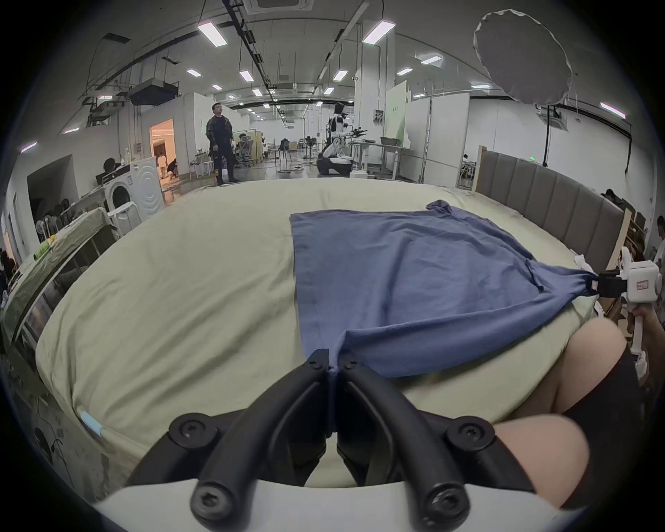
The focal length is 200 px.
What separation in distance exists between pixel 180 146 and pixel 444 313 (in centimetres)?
798.0

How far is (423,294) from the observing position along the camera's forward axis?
25.8 centimetres

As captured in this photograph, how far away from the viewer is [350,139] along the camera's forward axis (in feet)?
11.42

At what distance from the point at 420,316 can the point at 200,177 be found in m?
6.87

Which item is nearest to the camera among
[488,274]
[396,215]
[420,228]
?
[488,274]

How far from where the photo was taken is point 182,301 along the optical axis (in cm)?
23.1

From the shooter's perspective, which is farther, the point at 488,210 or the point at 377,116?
the point at 377,116

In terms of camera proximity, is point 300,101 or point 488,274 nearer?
point 488,274

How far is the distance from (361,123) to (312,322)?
6.60 metres

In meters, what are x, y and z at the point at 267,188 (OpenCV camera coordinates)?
(-0.294, -0.355, 0.812)

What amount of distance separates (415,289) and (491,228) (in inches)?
17.25

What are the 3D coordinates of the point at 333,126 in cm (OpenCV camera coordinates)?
(2.3, -280.5, 328.3)

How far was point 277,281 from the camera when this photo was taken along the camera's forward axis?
27.6cm

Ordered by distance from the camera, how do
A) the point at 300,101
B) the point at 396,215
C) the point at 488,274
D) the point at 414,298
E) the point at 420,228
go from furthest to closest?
the point at 300,101, the point at 396,215, the point at 420,228, the point at 488,274, the point at 414,298

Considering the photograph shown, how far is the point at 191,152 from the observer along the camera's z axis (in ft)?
15.53

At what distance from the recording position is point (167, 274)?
0.28 meters

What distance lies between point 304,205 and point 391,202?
30.0cm

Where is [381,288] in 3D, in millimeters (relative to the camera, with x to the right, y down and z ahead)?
(68, 30, 265)

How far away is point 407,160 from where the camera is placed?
3679 millimetres

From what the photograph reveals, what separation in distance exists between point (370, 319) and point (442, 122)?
3686 millimetres

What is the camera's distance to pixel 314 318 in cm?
22.4

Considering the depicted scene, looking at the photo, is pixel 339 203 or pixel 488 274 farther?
pixel 339 203

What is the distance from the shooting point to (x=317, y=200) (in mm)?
630
